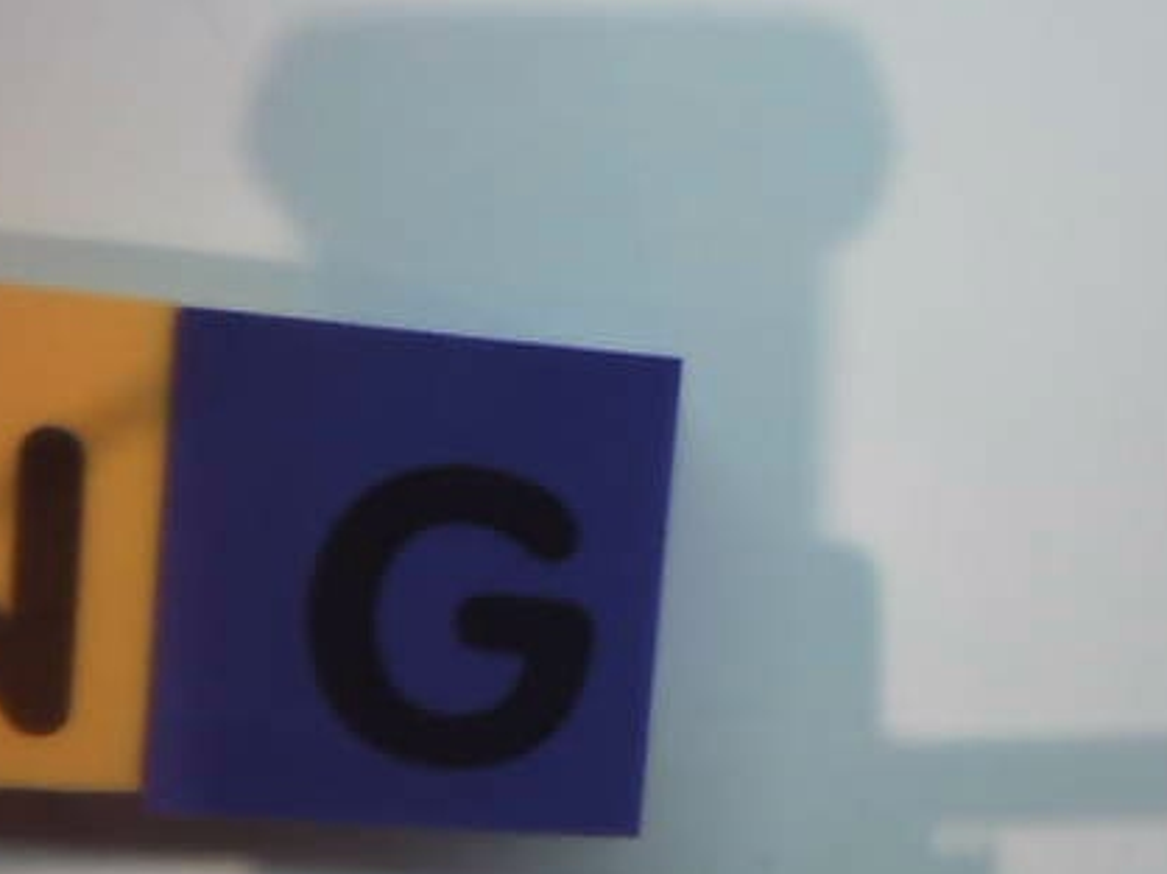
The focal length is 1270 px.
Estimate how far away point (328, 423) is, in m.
0.14
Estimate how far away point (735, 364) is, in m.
0.19
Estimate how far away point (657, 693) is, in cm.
19.7
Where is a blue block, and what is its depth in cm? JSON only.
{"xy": [417, 523], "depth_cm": 13.9}
